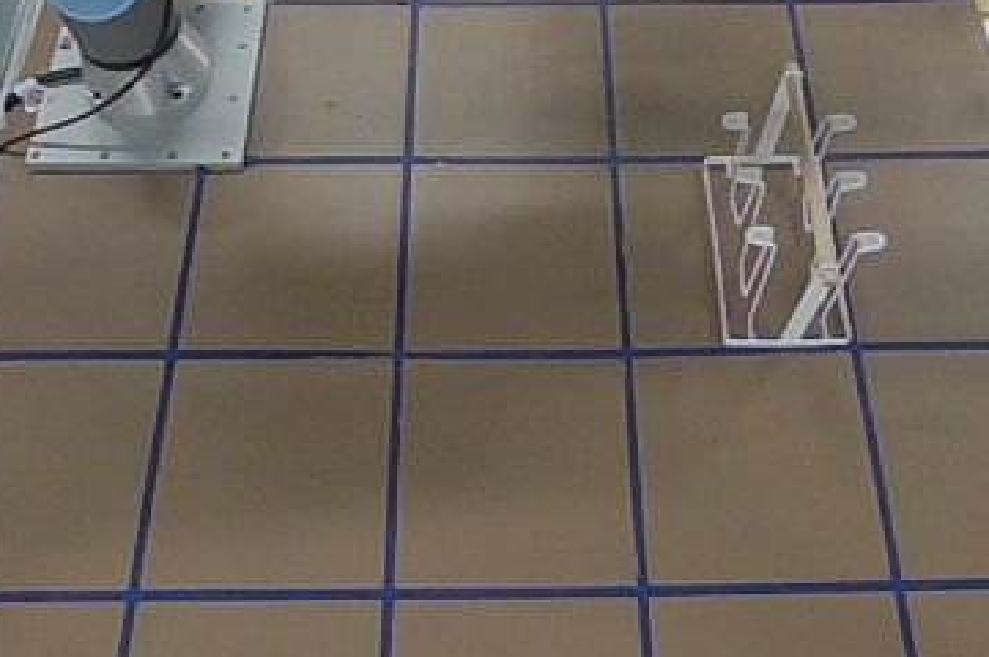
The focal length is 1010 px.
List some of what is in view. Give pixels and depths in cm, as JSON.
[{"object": "white wire cup rack", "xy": [782, 261], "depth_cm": 110.9}]
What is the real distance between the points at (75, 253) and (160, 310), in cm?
12.6
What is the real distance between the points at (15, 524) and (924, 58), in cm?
114.0
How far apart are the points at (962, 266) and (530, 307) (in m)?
0.478
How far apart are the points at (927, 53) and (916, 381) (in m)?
0.440
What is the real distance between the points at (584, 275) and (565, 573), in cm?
31.3
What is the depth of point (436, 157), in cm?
118.3
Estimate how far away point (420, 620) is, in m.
0.934
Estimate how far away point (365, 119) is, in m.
1.211
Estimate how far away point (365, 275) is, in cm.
110.9
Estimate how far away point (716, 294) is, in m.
1.088
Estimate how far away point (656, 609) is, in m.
0.936
